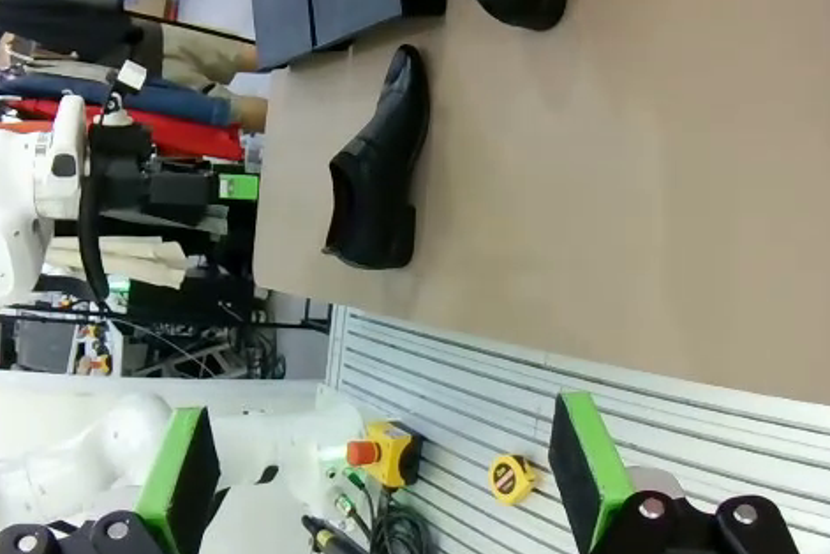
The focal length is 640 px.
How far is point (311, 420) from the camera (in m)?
1.01
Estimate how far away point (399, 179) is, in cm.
73.2
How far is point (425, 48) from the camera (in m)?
0.77
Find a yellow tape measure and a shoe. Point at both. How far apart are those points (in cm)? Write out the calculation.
Yellow tape measure: pixel (510, 473), depth ~ 73.2 cm
Shoe: pixel (374, 212), depth ~ 71.6 cm
Gap in the image plane ~ 35.7 cm
Depth gap = 73.2 - 71.6 = 1.6 cm
Total distance = sqrt(gap in the image plane**2 + depth gap**2) = sqrt(35.7**2 + 1.6**2) = 35.7 cm
